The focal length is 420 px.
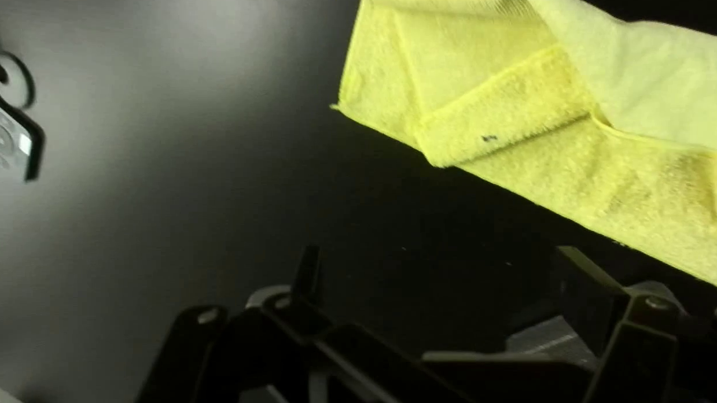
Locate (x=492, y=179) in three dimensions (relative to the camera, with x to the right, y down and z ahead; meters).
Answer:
(0.102, -0.017, 0.324)

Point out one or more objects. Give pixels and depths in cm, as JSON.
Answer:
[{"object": "black table", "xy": [205, 166], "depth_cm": 41.5}, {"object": "towel", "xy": [506, 96], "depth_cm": 28.8}]

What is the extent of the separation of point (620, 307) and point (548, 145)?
20.2cm

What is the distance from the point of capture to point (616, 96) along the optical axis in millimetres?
245

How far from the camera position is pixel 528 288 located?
1.131ft

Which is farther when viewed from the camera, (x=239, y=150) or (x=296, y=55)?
(x=239, y=150)

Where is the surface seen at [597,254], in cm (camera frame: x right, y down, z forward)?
(17.9, 4.0, 31.9)

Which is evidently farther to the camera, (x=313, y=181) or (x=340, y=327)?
(x=313, y=181)

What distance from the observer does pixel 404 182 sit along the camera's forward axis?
349 mm

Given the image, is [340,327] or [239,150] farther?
[239,150]

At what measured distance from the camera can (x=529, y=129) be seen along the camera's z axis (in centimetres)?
28.8

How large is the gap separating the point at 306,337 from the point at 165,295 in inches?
18.86

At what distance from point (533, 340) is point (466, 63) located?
0.229m

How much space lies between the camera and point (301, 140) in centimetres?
36.7

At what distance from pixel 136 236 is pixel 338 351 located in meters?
0.475

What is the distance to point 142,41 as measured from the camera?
39.1 cm

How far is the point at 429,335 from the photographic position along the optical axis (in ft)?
1.292

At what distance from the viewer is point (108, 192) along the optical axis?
0.479 metres
